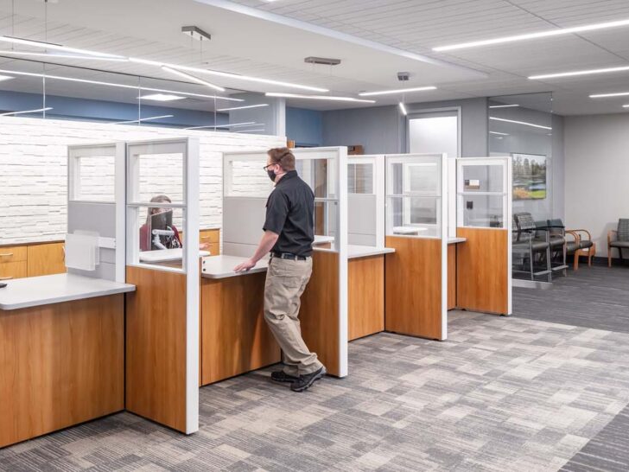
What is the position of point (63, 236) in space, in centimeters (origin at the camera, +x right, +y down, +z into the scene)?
(-224, 0, 585)

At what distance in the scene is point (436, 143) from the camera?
9.08m

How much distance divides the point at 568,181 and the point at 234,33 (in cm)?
750

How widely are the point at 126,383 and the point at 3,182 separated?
2.86 metres

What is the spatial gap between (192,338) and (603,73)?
218 inches

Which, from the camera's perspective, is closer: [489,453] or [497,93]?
[489,453]

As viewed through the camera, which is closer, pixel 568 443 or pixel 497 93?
pixel 568 443

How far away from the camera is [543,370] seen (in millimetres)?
4237

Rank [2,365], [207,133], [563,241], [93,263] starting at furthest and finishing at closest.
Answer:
[563,241], [207,133], [93,263], [2,365]

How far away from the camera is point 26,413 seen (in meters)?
2.99

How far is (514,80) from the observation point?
24.0 ft

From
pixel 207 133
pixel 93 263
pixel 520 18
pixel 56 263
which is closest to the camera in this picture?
pixel 93 263

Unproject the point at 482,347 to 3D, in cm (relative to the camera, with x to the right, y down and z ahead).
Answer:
(122, 81, 481)

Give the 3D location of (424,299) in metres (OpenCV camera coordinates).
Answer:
(0.84, 0.49, 5.06)

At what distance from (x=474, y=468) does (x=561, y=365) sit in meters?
1.87

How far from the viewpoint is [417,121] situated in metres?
9.30

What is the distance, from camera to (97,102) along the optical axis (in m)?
6.39

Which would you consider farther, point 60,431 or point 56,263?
point 56,263

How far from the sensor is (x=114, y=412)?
3364 mm

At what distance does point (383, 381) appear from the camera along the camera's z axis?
156 inches

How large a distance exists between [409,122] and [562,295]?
3404mm

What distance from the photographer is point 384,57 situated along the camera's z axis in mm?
5883

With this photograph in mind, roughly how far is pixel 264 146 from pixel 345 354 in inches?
177
